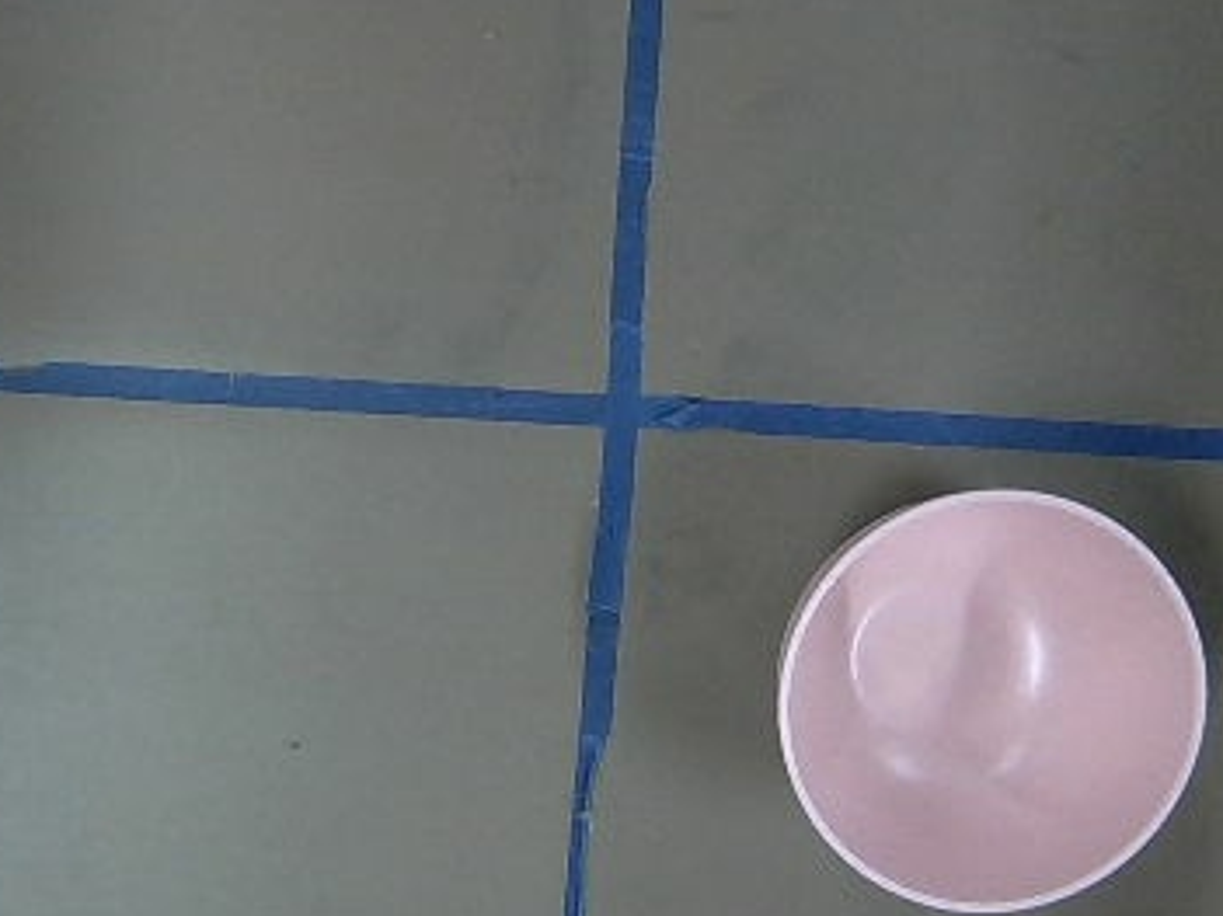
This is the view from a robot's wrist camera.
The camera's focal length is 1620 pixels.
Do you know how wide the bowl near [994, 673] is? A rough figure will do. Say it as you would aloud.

five inches

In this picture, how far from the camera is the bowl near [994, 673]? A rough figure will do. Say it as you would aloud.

twenty inches

